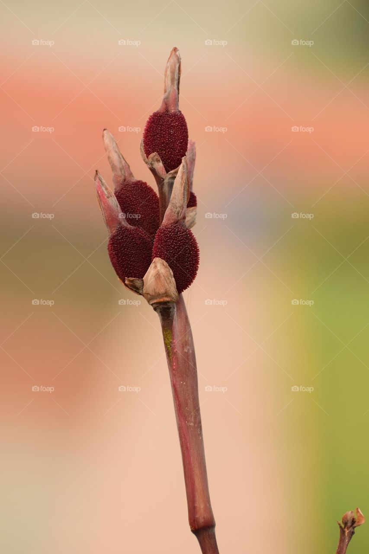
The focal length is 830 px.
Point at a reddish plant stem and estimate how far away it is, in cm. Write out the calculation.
Position in the image: (188, 419)
Endpoints: (179, 297), (206, 552)
Span in pixels = sqrt((206 - 179)^2 + (552 - 297)^2) = 256 px
True span: about 7.8 cm
Distance = focal length * true span / span in pixels = 830 * 7.8 / 256 = 25.3 cm
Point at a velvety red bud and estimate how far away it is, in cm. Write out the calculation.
Position in the image: (168, 120)
Endpoints: (167, 172), (174, 47)
Span in pixels = sqrt((174 - 167)^2 + (172 - 47)^2) = 125 px
True span: about 4.0 cm
Distance = focal length * true span / span in pixels = 830 * 4.0 / 125 = 26.6 cm
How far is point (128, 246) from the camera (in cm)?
25.7
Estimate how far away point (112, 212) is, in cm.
25.8
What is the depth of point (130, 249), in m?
0.257
